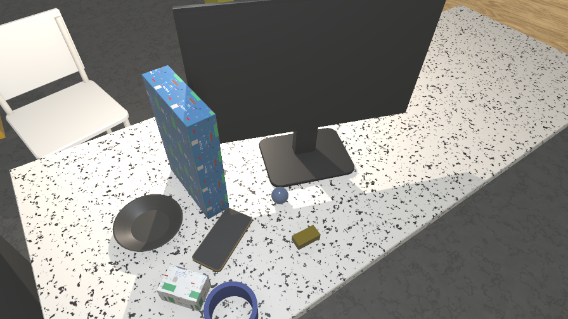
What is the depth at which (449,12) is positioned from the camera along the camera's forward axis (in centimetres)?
152.8

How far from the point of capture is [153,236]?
0.766 metres

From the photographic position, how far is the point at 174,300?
66.0 cm

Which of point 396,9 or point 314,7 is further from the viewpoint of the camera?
point 396,9

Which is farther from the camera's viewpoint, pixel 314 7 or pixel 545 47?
pixel 545 47

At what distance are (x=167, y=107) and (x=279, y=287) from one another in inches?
15.77

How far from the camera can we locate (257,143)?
96.6 cm

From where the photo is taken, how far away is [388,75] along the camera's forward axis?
2.630ft

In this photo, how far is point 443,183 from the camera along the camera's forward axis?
0.892m

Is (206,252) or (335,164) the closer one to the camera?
(206,252)

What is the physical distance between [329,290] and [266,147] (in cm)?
39.9

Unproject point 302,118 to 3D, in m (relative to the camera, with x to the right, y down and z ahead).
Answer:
(0.042, -0.094, 0.829)

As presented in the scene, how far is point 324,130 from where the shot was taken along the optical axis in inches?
39.15

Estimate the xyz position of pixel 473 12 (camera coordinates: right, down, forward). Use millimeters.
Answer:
(810, -629, 1535)

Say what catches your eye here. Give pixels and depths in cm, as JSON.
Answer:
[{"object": "monitor", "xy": [303, 72], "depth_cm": 73.5}, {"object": "plate", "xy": [148, 223], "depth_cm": 78.7}, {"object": "box", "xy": [184, 287], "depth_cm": 65.0}, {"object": "phone", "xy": [222, 240], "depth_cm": 75.9}]

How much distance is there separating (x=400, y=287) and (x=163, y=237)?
129.6cm

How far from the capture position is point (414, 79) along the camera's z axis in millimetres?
834

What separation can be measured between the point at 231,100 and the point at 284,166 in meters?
0.242
